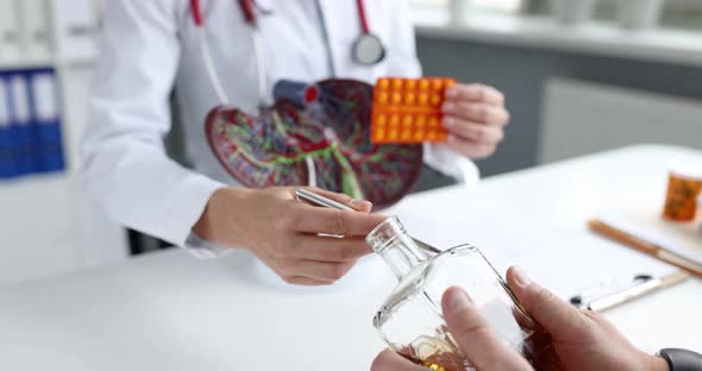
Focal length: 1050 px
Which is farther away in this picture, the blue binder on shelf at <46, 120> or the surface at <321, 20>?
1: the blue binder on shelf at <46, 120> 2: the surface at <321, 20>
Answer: 1
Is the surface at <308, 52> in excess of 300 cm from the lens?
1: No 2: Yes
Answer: 1
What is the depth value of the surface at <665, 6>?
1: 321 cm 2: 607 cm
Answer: 1
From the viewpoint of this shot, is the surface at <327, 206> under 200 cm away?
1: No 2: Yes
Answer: 2
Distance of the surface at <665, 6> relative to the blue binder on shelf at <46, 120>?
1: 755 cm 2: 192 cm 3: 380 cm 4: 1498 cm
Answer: 2
